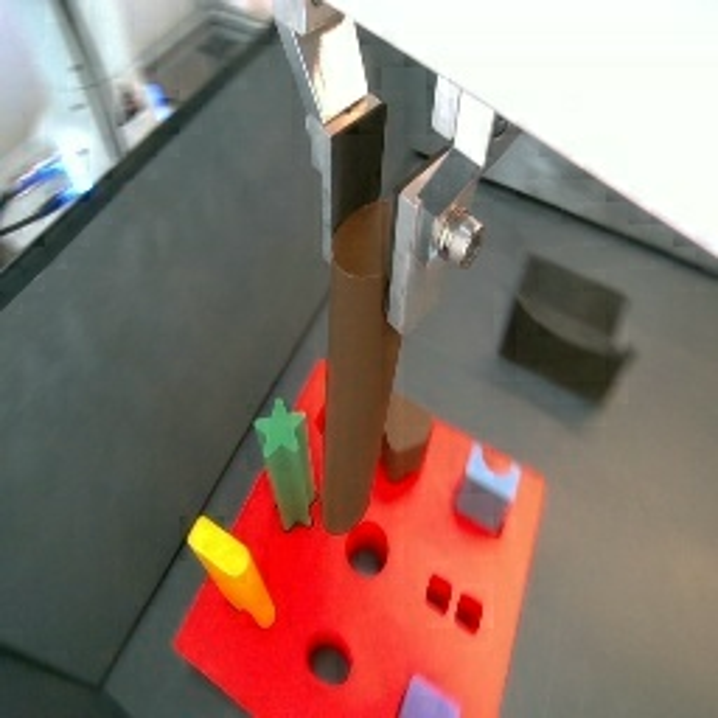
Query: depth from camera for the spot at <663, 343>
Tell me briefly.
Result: 518 millimeters or so.
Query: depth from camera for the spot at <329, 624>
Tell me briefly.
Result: 337 millimeters or so.
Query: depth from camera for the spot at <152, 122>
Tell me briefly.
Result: 565 millimeters or so.
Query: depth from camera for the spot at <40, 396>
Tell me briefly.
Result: 346 millimeters or so.
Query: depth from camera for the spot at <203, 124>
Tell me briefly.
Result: 456 millimeters or so.
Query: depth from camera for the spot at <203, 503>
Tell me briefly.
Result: 430 millimeters or so.
